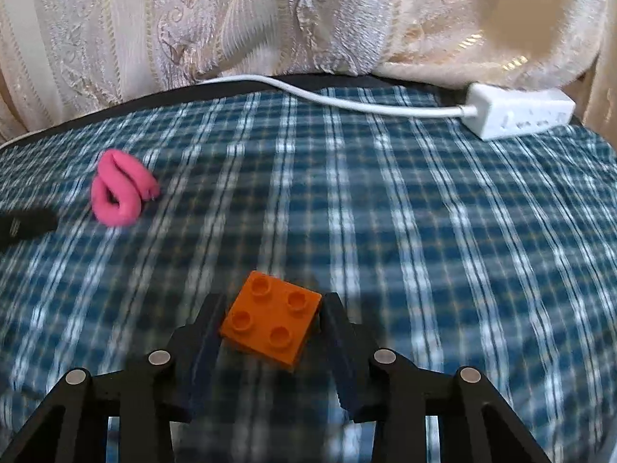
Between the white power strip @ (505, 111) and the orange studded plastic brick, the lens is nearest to the orange studded plastic brick.
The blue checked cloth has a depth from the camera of 13 centimeters.
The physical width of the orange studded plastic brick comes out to 3 centimeters.
